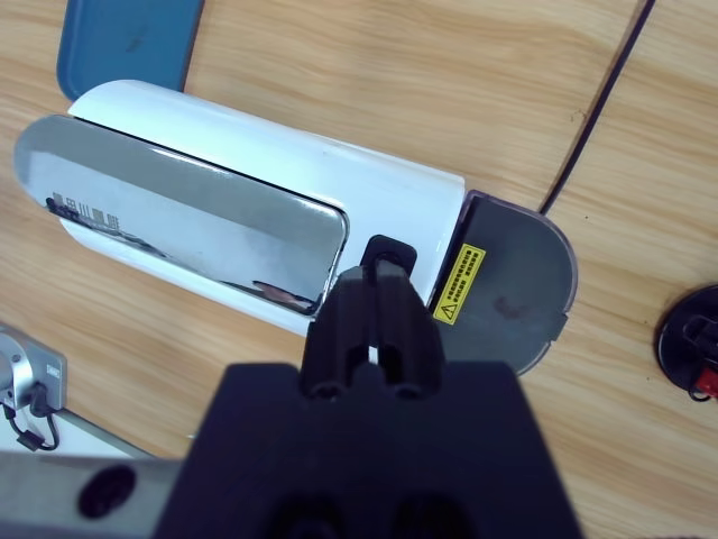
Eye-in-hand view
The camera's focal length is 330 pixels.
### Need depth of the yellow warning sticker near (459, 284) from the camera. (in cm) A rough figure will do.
18 cm

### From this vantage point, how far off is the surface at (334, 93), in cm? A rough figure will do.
33 cm

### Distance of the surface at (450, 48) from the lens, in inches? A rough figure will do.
12 in

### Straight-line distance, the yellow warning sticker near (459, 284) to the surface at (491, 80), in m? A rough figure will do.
0.23 m

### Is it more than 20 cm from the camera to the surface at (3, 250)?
yes

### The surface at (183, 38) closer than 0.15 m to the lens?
no

